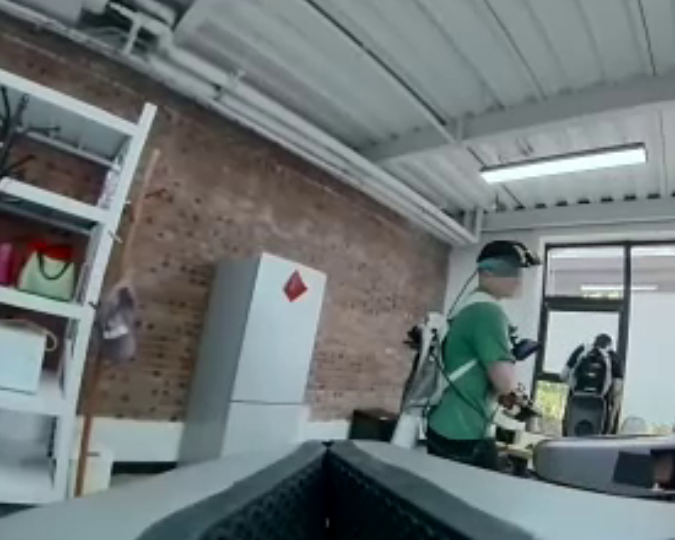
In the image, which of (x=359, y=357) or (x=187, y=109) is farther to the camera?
(x=359, y=357)

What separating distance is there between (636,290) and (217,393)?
437.1 centimetres

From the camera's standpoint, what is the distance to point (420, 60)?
7.300ft

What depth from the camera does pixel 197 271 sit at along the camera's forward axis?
246.7cm

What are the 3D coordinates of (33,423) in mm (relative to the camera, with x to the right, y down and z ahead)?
(-1734, 897, 1675)

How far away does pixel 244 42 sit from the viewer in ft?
7.46

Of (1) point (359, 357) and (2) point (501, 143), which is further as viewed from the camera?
(1) point (359, 357)

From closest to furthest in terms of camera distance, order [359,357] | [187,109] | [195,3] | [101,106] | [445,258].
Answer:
[195,3]
[101,106]
[187,109]
[359,357]
[445,258]

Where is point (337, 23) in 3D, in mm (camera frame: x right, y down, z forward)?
(7, -1517, 2012)

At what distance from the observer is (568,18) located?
1.64 meters

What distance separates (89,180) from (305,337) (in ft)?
5.46

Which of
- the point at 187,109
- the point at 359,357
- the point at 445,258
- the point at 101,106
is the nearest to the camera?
the point at 101,106

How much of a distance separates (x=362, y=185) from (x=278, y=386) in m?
2.09

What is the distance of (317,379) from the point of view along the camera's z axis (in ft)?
10.57

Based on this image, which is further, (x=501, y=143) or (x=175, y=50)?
(x=501, y=143)

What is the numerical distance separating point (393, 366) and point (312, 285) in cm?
205.6

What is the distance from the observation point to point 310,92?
2758 mm

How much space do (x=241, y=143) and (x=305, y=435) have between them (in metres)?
2.50

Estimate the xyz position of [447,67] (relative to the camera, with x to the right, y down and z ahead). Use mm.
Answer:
(748, -1356, 2243)

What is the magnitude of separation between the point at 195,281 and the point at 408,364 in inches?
106.25

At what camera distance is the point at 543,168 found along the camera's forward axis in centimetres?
252.4

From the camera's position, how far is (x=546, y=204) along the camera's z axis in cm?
408.0

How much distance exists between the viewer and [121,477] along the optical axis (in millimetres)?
1995
